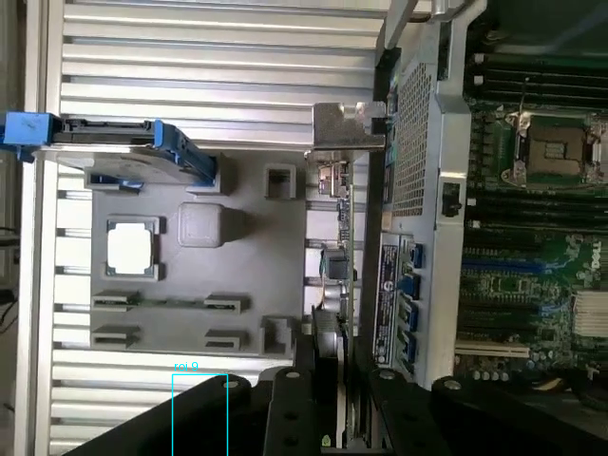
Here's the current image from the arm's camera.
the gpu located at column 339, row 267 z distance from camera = 14.8 cm.
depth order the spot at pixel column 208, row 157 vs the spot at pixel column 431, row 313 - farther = The spot at pixel column 208, row 157.
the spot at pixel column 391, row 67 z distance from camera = 35.5 cm.
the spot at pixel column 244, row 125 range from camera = 38.5 cm.
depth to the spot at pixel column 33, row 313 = 38.8 cm.
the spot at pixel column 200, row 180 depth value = 33.9 cm.
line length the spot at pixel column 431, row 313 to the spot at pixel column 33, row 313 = 39.8 cm.
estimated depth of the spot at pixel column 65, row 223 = 38.5 cm.
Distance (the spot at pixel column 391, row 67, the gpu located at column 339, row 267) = 27.8 cm.
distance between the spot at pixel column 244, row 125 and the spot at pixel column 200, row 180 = 8.4 cm.
